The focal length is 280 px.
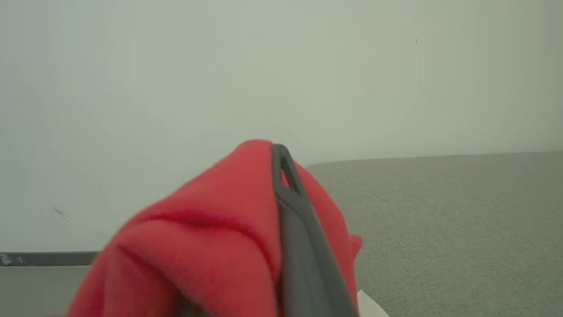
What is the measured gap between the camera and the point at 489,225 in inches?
14.25

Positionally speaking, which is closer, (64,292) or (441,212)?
(441,212)

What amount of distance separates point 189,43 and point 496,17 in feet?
2.027

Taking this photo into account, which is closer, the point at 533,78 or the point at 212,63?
the point at 212,63

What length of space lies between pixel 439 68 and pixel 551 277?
448 millimetres

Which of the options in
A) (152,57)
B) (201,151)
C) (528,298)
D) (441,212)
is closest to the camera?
(528,298)

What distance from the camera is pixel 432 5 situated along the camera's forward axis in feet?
1.807

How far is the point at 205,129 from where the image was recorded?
23.81 inches

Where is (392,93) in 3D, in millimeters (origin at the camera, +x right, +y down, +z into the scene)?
(238, -142, 622)

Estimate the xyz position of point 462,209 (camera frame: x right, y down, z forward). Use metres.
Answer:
(0.238, 0.067, 0.394)

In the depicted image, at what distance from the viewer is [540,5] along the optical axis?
1.895ft

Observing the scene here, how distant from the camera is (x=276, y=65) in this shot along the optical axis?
56.2cm

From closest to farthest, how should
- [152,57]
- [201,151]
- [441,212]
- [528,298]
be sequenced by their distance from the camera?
[528,298], [441,212], [152,57], [201,151]

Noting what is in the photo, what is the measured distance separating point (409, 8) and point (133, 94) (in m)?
0.580

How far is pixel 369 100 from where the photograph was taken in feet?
2.045

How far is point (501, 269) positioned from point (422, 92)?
1.387 feet

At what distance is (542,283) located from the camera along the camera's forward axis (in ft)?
0.941

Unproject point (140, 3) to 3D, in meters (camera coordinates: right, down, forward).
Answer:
(-0.260, -0.289, 0.474)

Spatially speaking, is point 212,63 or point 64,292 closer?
point 212,63

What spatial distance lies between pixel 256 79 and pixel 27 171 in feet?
1.915

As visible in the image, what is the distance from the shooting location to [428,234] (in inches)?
14.28

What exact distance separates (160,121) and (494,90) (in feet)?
2.432

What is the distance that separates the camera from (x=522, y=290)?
28.3cm
